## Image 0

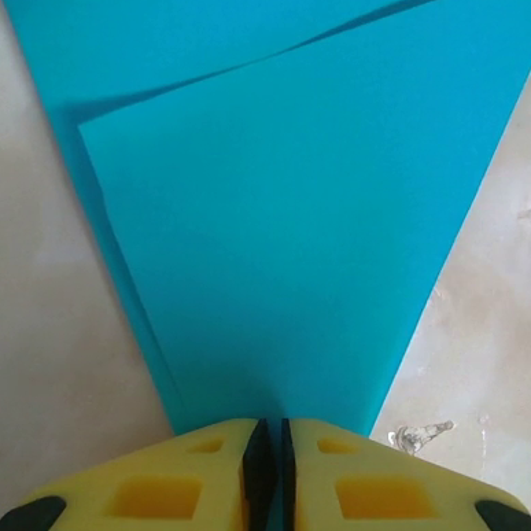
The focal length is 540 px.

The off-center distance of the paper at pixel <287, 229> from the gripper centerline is 0.3 centimeters to the right.
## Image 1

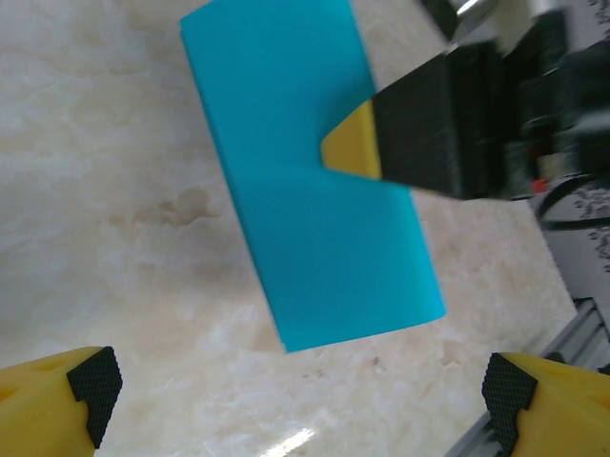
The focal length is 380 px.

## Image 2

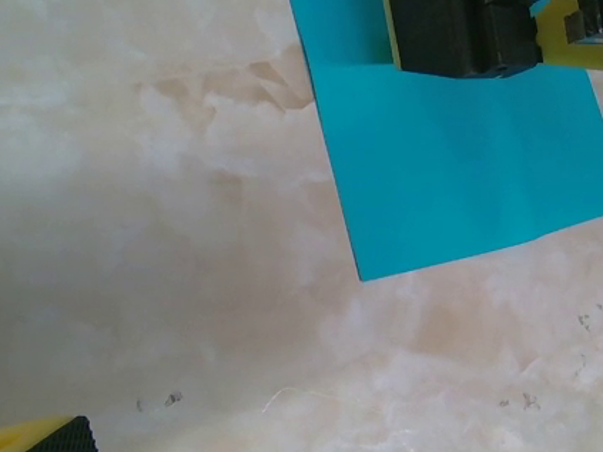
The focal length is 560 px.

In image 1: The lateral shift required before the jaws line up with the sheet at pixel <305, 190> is 0.2 centimeters to the right.
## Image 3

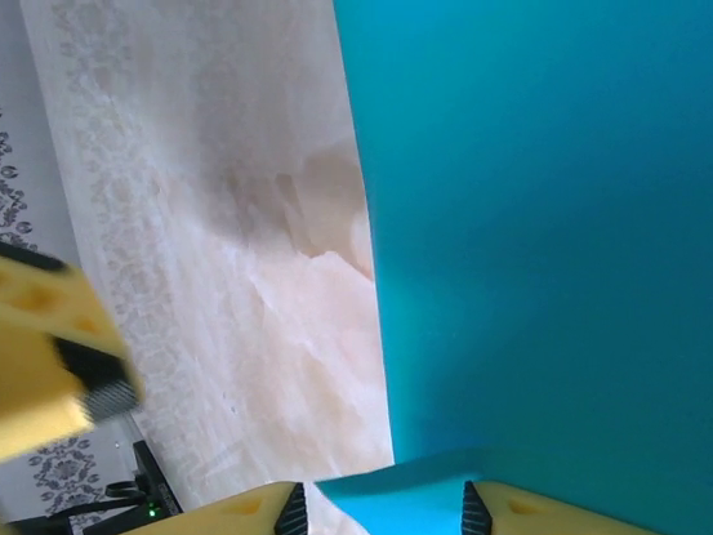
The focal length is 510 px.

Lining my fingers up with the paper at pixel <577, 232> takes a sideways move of 2.6 centimeters to the right.
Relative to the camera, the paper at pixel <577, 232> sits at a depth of 7.0 centimeters.
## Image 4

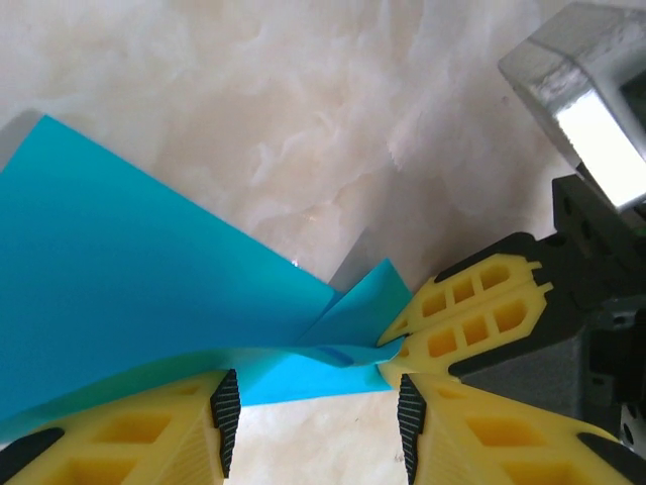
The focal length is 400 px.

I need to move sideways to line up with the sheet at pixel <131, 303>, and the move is 5.0 centimeters to the left.
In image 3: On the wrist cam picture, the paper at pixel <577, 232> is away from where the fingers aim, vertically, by 5.2 centimeters up.
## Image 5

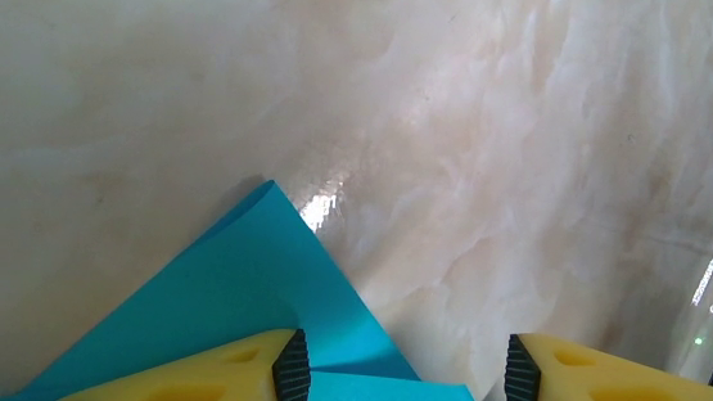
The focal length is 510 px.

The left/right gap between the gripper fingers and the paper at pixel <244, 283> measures 2.7 centimeters to the left.
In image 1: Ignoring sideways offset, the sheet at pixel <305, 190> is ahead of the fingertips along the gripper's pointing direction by 11.7 centimeters.
